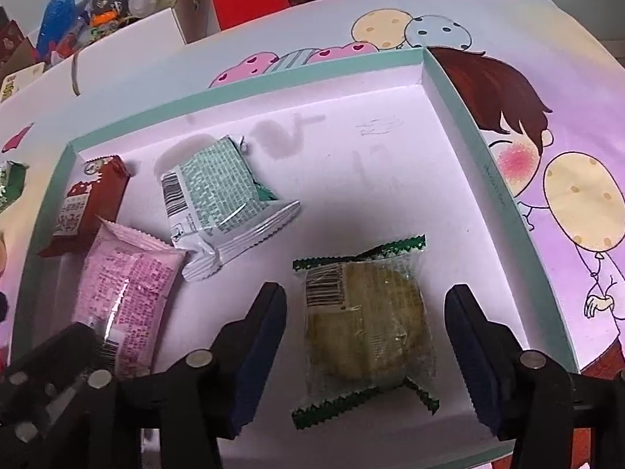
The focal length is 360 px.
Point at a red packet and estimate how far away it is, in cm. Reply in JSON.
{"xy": [81, 205], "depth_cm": 17.9}
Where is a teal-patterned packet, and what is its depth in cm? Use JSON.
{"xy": [217, 194], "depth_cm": 17.0}
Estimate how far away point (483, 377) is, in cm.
7.6
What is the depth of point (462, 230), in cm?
18.0
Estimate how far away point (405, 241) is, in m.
0.167
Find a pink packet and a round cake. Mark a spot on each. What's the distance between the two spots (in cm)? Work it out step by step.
Pink packet: pixel (131, 286), depth ≈ 13.4 cm
Round cake: pixel (362, 321), depth ≈ 13.4 cm
Offset across the image ≈ 10.5 cm
Depth offset = 13.4 − 13.4 = 0.0 cm
Straight-line distance = √(offset across the image² + depth offset²) = √(10.5² + 0.0²) = 10.5 cm
